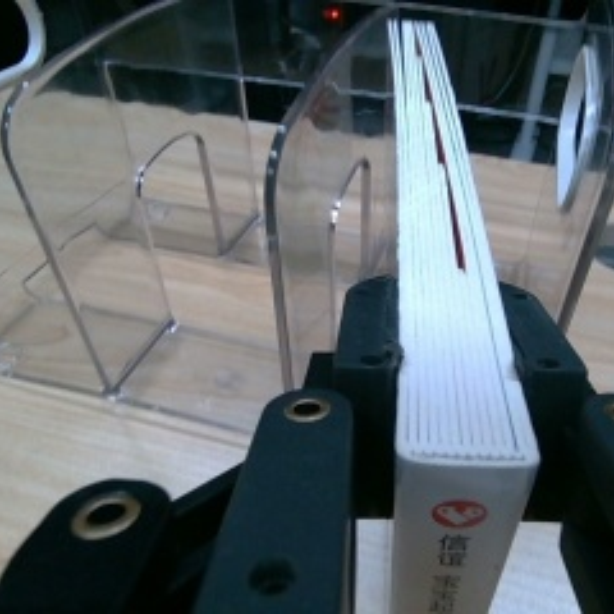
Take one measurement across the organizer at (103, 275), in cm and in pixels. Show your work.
Physical span ≈ 17.4 cm
Edges: (240, 44), (240, 428)
Span in the image = 428 − 44 = 384 px
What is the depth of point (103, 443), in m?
0.216
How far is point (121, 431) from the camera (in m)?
0.220
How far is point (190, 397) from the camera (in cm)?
23.2
